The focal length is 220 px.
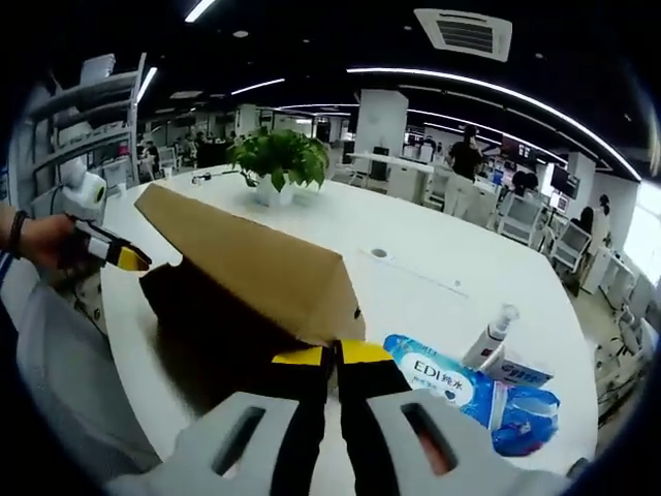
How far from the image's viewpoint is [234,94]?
459.0 centimetres

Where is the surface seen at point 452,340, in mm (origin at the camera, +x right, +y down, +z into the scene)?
(205, 163, 301)

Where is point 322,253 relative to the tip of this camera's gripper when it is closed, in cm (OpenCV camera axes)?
(-1.5, -5.2, -4.0)

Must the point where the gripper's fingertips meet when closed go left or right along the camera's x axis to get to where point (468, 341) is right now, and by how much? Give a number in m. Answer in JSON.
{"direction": "right", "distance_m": 0.226}

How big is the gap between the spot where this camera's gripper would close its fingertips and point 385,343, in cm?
15.7

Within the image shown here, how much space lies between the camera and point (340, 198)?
92.0 cm

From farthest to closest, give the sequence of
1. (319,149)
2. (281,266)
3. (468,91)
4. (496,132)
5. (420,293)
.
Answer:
(496,132), (468,91), (319,149), (420,293), (281,266)

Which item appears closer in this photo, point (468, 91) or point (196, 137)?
point (468, 91)

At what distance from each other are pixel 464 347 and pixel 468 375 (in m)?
0.09

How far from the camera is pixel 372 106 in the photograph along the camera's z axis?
4.89 metres

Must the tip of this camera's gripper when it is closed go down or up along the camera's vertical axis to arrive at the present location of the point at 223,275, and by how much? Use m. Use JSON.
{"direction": "up", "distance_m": 0.041}

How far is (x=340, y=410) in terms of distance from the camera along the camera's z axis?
0.20 meters

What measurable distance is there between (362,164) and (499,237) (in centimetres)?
377.1

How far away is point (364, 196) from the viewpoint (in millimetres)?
990

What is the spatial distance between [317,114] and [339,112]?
0.61 meters

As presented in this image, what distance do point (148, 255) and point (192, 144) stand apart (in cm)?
605.3

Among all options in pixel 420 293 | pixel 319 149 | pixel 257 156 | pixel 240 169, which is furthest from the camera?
pixel 240 169

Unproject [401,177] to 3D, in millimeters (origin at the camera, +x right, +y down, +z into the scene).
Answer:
(1032, -995, 3011)

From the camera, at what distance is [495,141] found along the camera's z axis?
3.90 metres

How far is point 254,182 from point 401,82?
5.09 metres

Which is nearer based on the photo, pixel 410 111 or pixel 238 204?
pixel 238 204

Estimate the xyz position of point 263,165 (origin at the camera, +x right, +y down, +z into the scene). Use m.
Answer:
(-0.221, -0.256, 0.654)

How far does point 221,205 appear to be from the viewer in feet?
2.50

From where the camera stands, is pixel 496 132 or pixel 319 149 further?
pixel 496 132

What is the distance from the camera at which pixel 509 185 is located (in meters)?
2.06

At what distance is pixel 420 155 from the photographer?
4.79 metres

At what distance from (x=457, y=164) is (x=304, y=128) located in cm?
461.1
